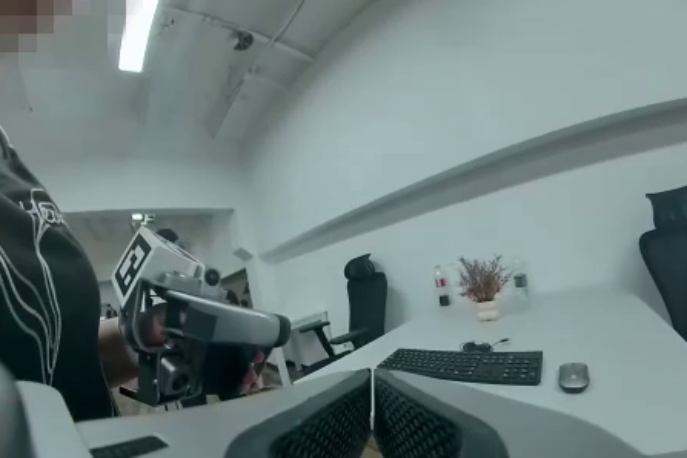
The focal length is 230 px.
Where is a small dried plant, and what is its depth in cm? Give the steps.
Position in the image: (483, 278)
Opposite edges: (458, 280), (509, 278)
Apparent size = sqrt((509 - 458)^2 + (280 - 278)^2) = 51 px
Real size ≈ 20.5 cm
Depth = focal length * real size / apparent size = 230 * 20.5 / 51 = 92.5 cm
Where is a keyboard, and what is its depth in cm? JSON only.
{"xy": [458, 366], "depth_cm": 53.7}
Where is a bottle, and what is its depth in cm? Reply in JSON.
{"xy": [438, 277], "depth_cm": 132.7}
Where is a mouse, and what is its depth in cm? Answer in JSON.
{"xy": [575, 377], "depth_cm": 34.7}
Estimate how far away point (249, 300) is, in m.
3.023
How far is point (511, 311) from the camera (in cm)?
90.0
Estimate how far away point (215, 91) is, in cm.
195.1
